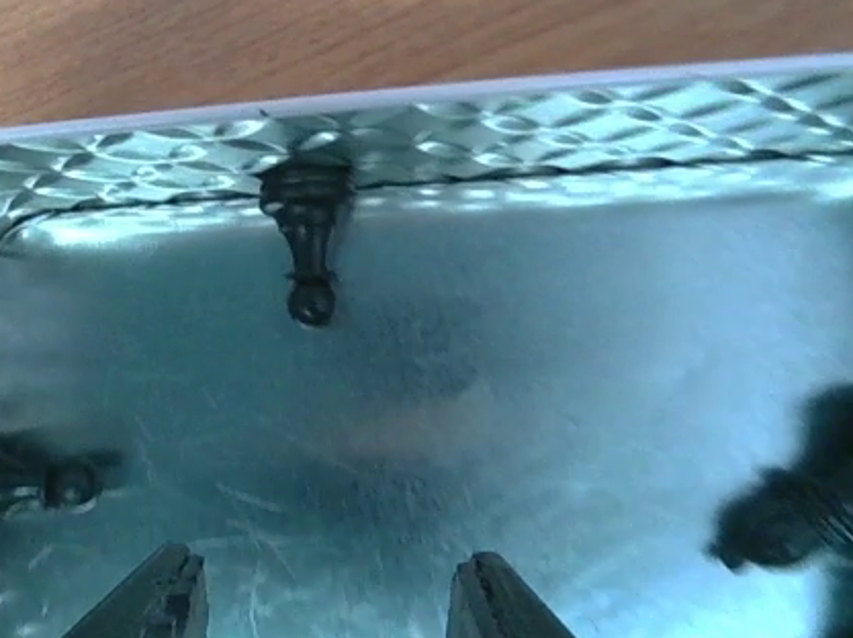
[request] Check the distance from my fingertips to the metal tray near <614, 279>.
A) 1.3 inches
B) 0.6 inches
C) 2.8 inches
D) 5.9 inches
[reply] C) 2.8 inches
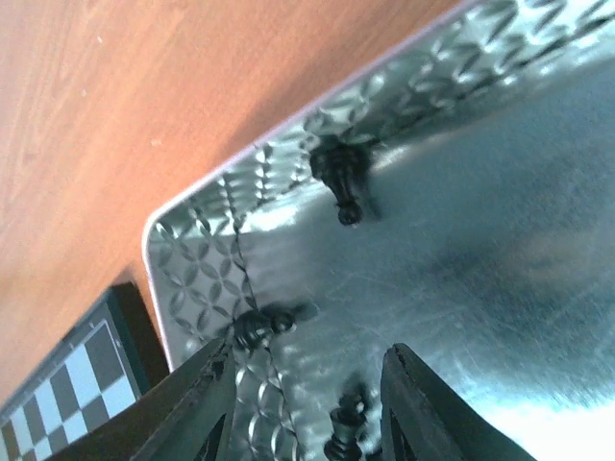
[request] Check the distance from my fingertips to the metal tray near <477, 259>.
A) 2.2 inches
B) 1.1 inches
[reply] A) 2.2 inches
